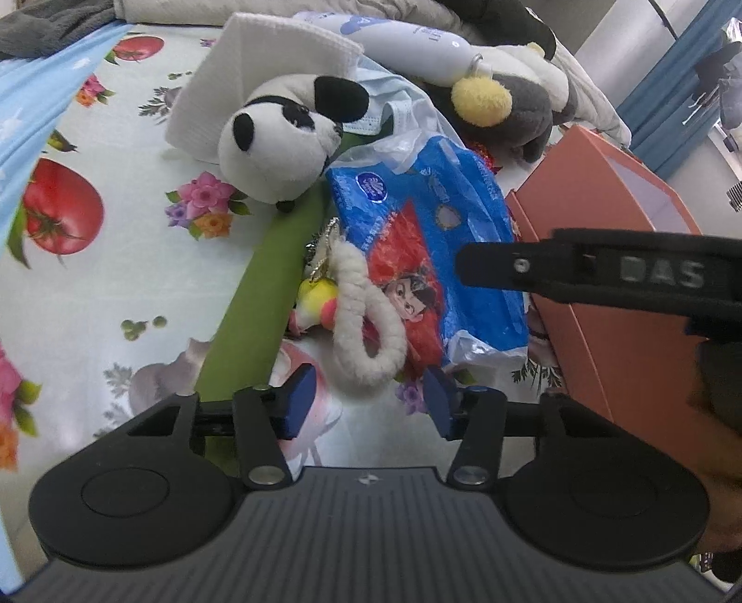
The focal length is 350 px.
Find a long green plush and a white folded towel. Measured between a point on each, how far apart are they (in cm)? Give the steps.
Long green plush: pixel (260, 305), depth: about 16.9 cm
White folded towel: pixel (260, 60), depth: about 17.4 cm
Difference in the image plane: about 15.2 cm
Depth difference = 17.4 - 16.9 = 0.5 cm
Distance = sqrt(difference in the image plane^2 + depth difference^2) = sqrt(15.2^2 + 0.5^2) = 15.2 cm
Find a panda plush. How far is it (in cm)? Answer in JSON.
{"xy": [278, 144], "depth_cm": 15.6}
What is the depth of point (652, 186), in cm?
31.5
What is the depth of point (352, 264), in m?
0.179
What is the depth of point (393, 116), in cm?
22.5
